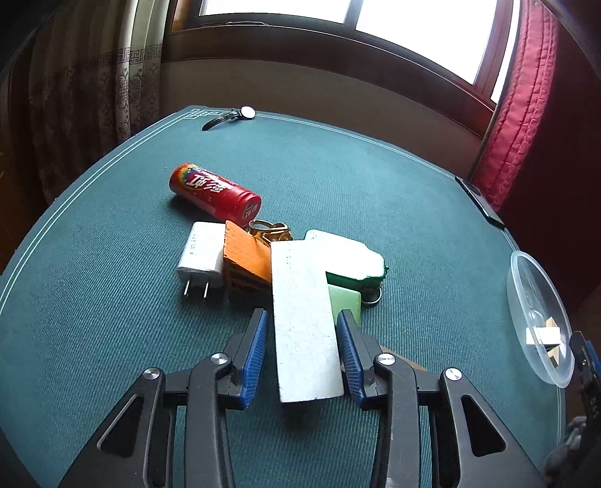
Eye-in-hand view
As seen in the photo, which lies farther from the camera: the green table mat @ <113, 338> or the spot at <375, 305>?
The spot at <375, 305>.
Need the farther of the white charger @ <203, 257> and the wristwatch @ <233, 116> from the camera.
The wristwatch, it's more distant.
Which is at less depth: the red can @ <214, 195> or the orange wooden block @ <246, 259>?
Should be the orange wooden block.
How far back from the lens is the long white block @ <304, 319> (cm)?
I'd say 10.7 centimeters.
